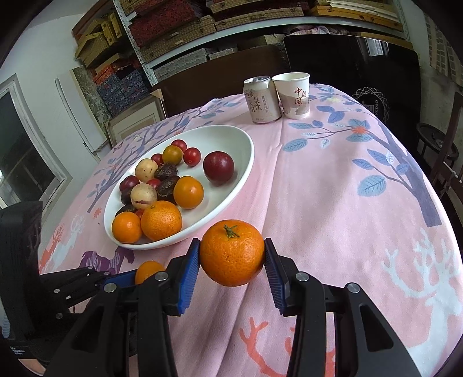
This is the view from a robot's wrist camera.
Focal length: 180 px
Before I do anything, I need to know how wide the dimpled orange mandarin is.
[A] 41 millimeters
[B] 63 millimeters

[A]

